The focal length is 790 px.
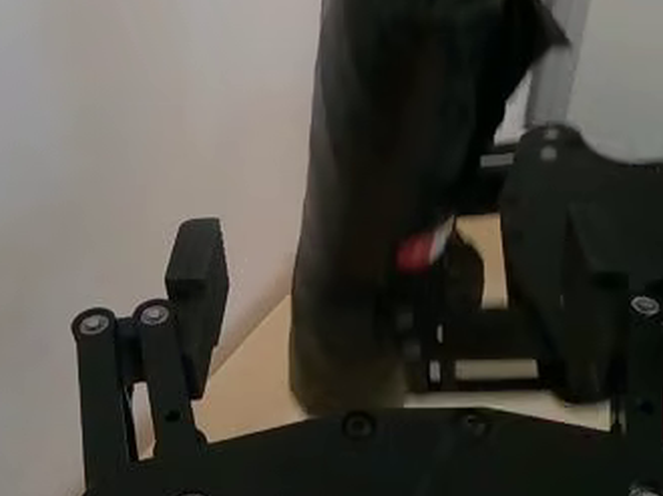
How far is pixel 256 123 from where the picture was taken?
36.0 centimetres

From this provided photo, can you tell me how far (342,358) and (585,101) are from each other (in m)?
0.626

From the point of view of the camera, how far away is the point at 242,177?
1.207 ft

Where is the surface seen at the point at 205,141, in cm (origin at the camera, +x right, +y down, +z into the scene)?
(-5.2, -4.5, 33.0)

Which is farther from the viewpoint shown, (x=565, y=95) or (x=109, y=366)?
(x=565, y=95)

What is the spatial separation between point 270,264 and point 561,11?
0.451m

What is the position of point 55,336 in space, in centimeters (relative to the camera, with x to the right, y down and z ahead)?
(-10.0, 3.1, 29.6)

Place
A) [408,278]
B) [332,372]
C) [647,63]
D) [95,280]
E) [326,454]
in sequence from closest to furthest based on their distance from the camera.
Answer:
[326,454]
[408,278]
[332,372]
[95,280]
[647,63]

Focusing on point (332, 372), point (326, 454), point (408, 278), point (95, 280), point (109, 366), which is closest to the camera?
point (326, 454)

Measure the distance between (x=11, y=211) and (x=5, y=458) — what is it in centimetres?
9.8

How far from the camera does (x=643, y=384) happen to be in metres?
0.133

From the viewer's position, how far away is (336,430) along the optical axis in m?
0.116

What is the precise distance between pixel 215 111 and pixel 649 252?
0.642ft

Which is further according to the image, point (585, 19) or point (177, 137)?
point (585, 19)

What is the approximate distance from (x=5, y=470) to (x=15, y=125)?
5.24 inches

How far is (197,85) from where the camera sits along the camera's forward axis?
0.310 metres

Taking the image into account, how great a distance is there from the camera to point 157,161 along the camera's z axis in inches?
12.09

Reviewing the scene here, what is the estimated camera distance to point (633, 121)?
757mm

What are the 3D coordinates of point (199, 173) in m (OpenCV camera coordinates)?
(-0.055, -0.032, 0.337)

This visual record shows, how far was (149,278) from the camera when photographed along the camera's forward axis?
1.103 ft

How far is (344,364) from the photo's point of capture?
0.725 feet

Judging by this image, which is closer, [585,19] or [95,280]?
[95,280]

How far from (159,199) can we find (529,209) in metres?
0.164
